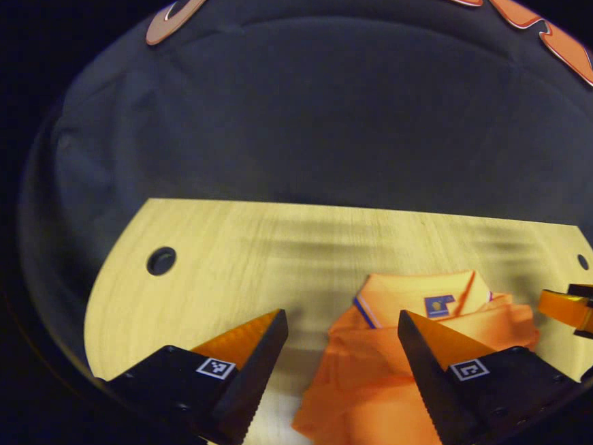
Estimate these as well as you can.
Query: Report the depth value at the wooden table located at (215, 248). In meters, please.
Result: Around 0.311 m.
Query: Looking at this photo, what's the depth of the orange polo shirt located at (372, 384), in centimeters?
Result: The camera is 14.5 cm from the orange polo shirt located at (372, 384).
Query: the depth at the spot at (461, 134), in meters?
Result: 0.189 m, roughly.
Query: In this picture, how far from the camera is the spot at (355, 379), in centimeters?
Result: I'd say 15.5 cm.
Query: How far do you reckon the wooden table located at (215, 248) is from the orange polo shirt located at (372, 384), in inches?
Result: Somewhere around 11.1 in.
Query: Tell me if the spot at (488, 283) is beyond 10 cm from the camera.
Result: Yep
